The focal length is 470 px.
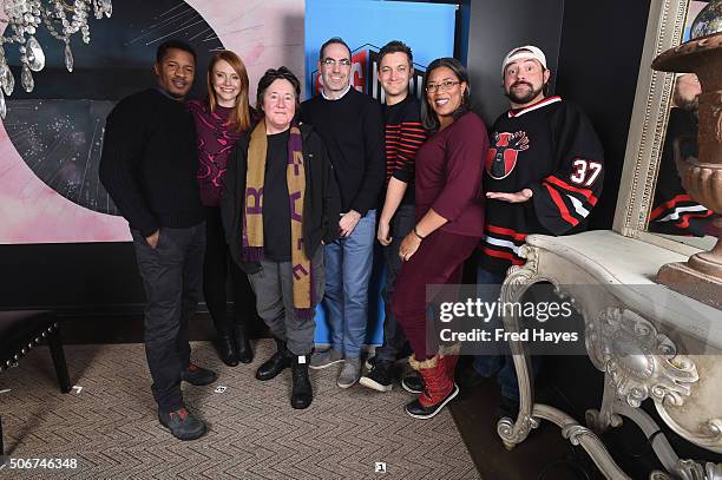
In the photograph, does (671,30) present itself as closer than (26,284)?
Yes

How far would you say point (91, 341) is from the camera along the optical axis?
116 inches

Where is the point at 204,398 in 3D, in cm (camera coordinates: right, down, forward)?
(-78, 79, 232)

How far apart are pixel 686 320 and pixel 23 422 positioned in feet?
8.45

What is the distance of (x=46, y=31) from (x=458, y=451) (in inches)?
130

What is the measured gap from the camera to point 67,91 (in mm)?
2910

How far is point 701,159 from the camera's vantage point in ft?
3.54

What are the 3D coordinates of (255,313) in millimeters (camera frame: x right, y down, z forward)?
(-707, 490, 3115)

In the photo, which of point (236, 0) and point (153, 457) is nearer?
point (153, 457)

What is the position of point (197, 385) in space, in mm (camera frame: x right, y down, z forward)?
(-853, 757, 2428)

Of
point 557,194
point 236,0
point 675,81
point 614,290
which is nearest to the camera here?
point 614,290

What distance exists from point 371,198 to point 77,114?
2.05 meters

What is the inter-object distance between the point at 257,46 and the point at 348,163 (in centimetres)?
127

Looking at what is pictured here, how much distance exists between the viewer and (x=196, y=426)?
2.03 meters

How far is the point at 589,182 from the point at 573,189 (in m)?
0.06

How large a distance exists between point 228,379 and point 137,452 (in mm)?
638

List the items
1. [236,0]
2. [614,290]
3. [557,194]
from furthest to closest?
[236,0] → [557,194] → [614,290]

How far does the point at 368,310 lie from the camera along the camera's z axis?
8.98 feet

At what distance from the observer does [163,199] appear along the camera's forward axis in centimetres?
189

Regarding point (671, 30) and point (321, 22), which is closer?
point (671, 30)

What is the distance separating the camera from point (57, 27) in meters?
2.85

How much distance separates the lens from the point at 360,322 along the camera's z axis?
255 cm

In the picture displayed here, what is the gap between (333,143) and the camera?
2.28 meters
